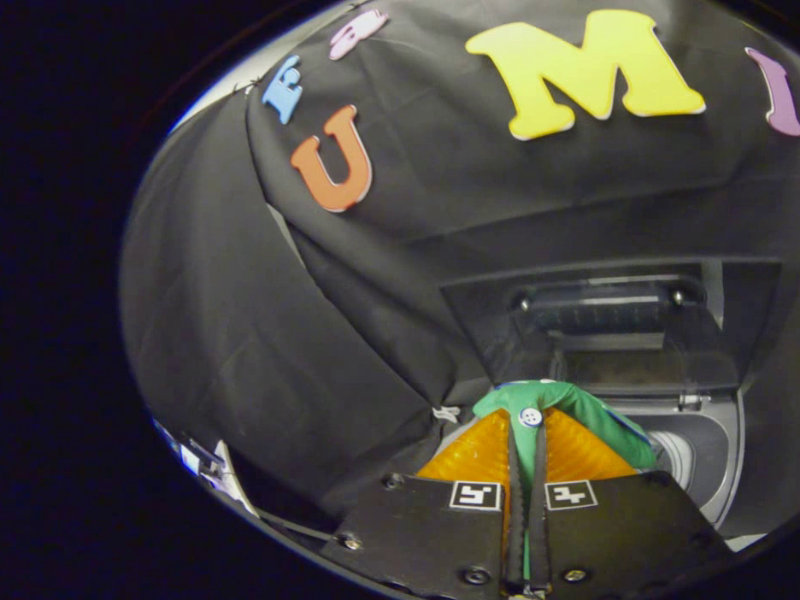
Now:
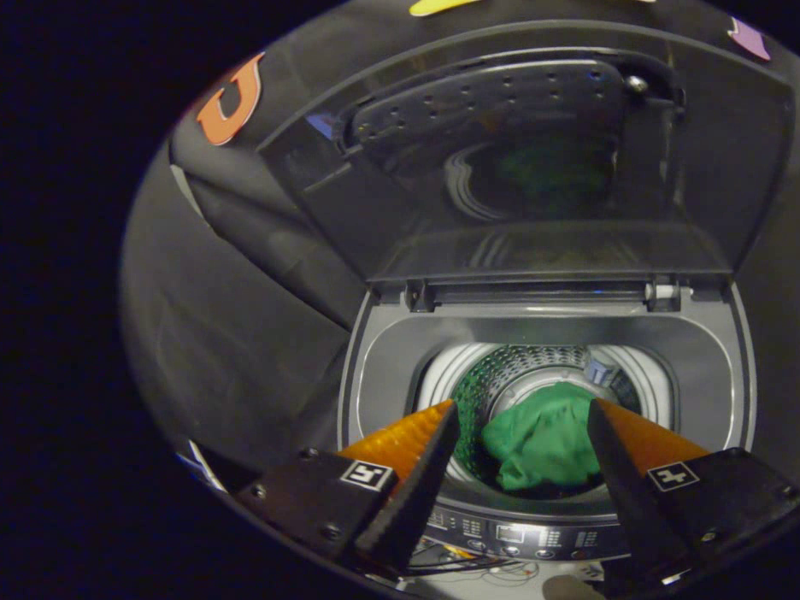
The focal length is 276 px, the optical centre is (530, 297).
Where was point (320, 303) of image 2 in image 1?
[406, 373]
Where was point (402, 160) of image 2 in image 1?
[548, 320]
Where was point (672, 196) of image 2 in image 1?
[699, 346]
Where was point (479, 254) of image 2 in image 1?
[586, 374]
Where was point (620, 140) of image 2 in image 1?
[672, 321]
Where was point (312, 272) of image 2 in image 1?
[405, 346]
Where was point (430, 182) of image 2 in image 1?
[564, 335]
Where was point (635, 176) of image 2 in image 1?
[679, 338]
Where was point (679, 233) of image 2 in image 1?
[704, 364]
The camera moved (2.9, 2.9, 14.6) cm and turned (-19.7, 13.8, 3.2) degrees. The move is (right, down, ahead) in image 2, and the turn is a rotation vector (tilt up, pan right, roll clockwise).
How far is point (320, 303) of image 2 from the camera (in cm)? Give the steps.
In image 1: (406, 373)
Lens distortion: too large to triangulate
Estimated depth ~ 77.3 cm
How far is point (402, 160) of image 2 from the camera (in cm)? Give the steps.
In image 1: (548, 320)
Lens distortion: too large to triangulate
Estimated depth ~ 14.1 cm
